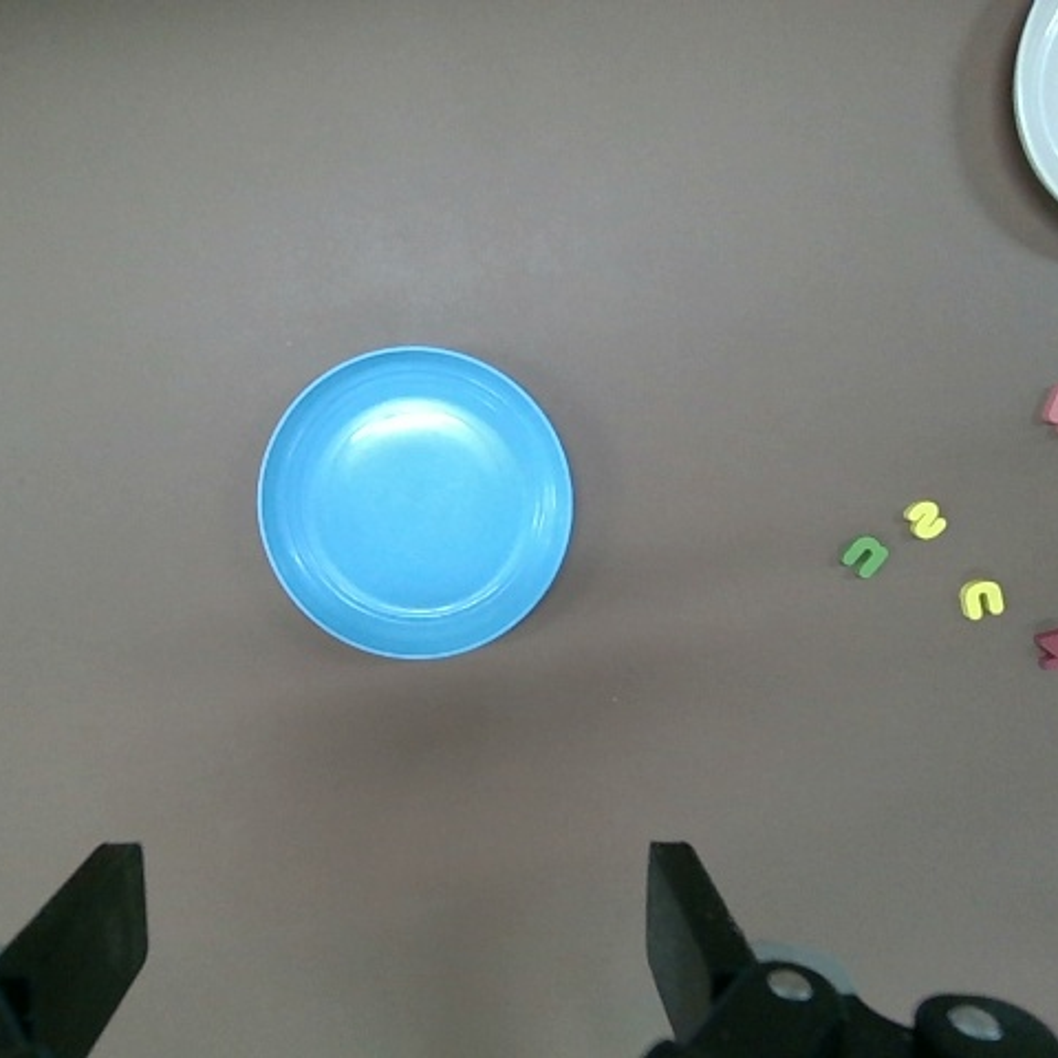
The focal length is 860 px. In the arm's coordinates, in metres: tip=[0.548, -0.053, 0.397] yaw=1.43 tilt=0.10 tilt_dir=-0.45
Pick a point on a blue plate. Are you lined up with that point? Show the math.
Blue plate: pixel (413, 479)
Going straight down, the gripper lands at: (453, 525)
Offset right in the image ≈ -0.025 m
Offset up in the image ≈ 0.030 m
Image right, in the arm's axes = (cos(yaw), sin(yaw)) = (cos(1.43), sin(1.43)) = (0.140, 0.990)
Image up, in the arm's axes = (-sin(yaw), cos(yaw)) = (-0.990, 0.140)
Move = offset right × image right + offset up × image up = -0.025 × (0.140, 0.990) + 0.030 × (-0.990, 0.140) = (-0.033, -0.021) m
Target = tip + move = (0.548, -0.053) + (-0.033, -0.021) = (0.515, -0.074) m
Length of the move = √((-0.033)² + (-0.021)²) = 0.039 m
Lined up (within 0.02 m)? 0.039 ≥ 0.02, so no
